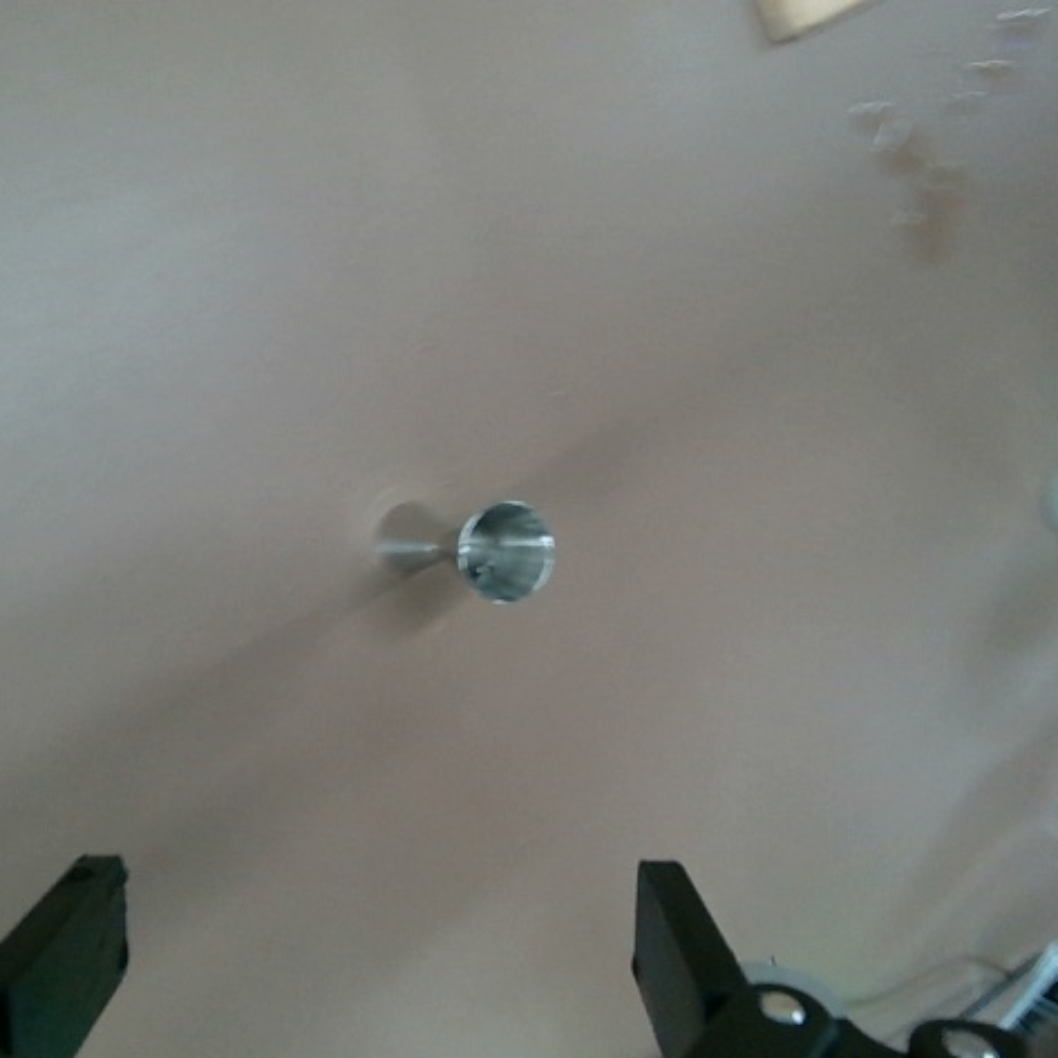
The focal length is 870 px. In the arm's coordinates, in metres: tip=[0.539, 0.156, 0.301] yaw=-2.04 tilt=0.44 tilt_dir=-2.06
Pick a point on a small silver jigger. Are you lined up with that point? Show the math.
Small silver jigger: at (506, 551)
Spot straight below the gripper: (164, 620)
Error right in the picture ≈ 0.145 m
Error up in the picture ≈ 0.035 m
Picture right, in the arm's axes = (cos(yaw), sin(yaw)) = (cos(-2.04), sin(-2.04)) = (-0.452, -0.892)
Picture up, in the arm's axes = (-sin(yaw), cos(yaw)) = (0.892, -0.452)
Move = error right * picture right + error up * picture up = 0.145 * (-0.452, -0.892) + 0.035 * (0.892, -0.452) = (-0.034, -0.145) m
Target = tip + move = (0.539, 0.156) + (-0.034, -0.145) = (0.505, 0.011) m
Distance to move = sqrt((-0.034)^2 + (-0.145)^2) = 0.149 m
Lined up (within 0.02 m)? 0.149 >= 0.02, so no
